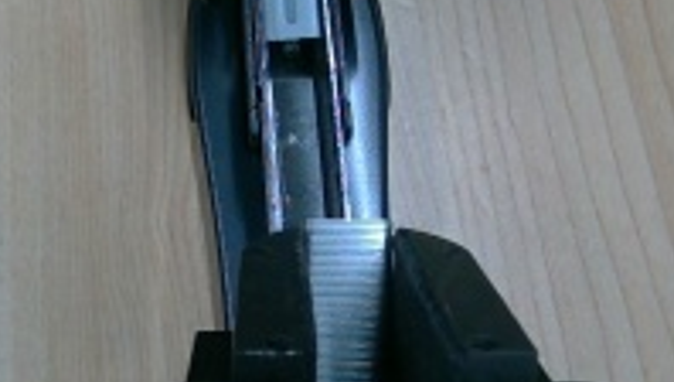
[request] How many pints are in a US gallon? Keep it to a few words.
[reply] Eight pints
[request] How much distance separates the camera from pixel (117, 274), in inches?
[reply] Pixel (117, 274) appears at a camera distance of 7.3 inches.
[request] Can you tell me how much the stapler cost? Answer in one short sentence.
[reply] I can't tell its price from the photo.
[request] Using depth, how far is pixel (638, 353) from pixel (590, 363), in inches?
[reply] In the real scene, pixel (638, 353) and pixel (590, 363) are separated by 0.5 inches, point to point.
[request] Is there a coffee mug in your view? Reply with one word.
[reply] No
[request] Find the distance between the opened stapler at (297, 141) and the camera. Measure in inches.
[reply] Relative to the camera, the opened stapler at (297, 141) sits at a depth of 6.6 inches.
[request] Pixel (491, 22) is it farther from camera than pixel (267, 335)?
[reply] yes
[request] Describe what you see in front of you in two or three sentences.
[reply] An open, dark stapler lies on a light wood-grain surface, with its metal channel exposed. My two black gripper fingers are at the bottom of the view, with a silvery ridged strip that looks like staples between them.
